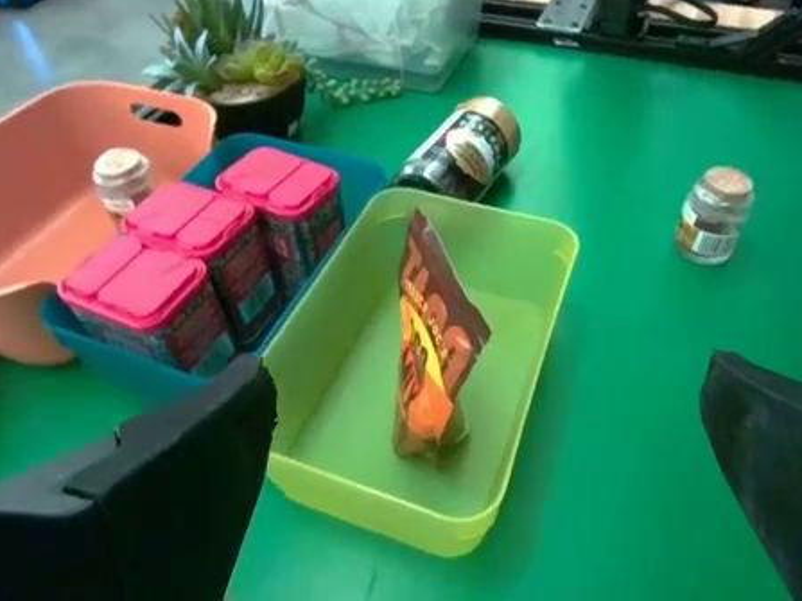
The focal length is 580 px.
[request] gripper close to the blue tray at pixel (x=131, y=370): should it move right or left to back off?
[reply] Right.
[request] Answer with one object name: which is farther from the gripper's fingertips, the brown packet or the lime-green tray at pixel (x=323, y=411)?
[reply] The lime-green tray.
